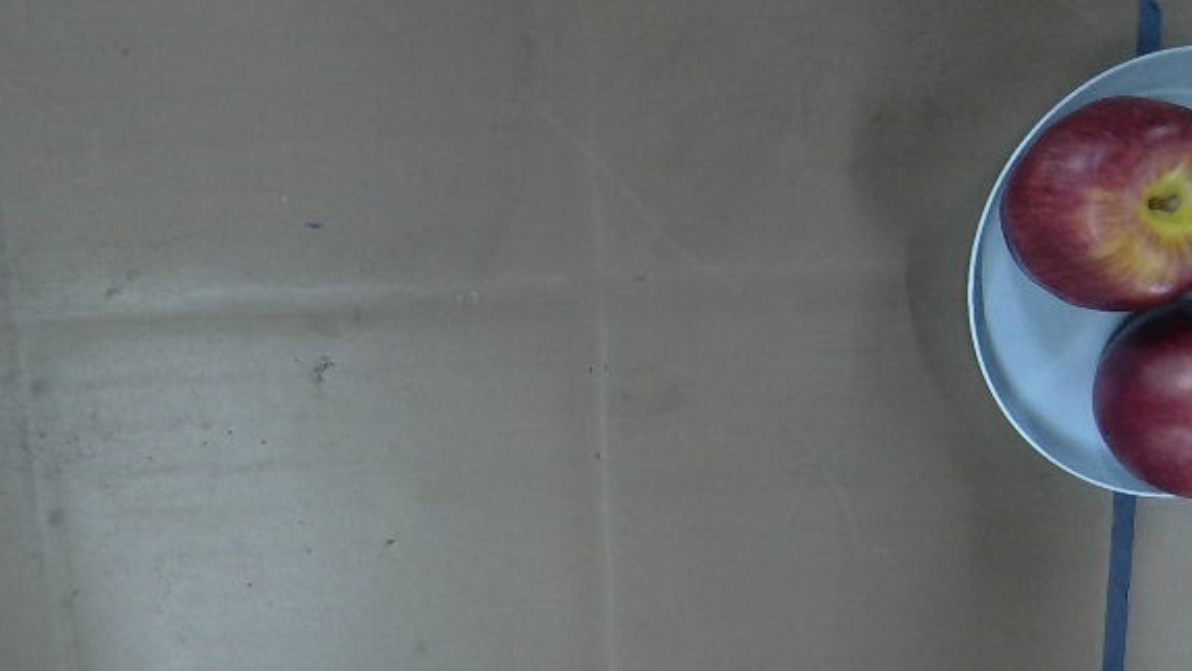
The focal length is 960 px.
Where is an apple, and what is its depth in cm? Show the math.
Position in the image: (1112, 194)
Opposite edges: (1107, 98), (1107, 308)
Size in the image = 308 - 98 = 210 px
Actual size ~ 7.7 cm
Distance = focal length * actual size / size in the image = 960 * 7.7 / 210 = 35.2 cm
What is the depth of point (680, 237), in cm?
40.8
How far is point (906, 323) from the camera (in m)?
0.414
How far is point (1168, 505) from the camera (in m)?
0.427
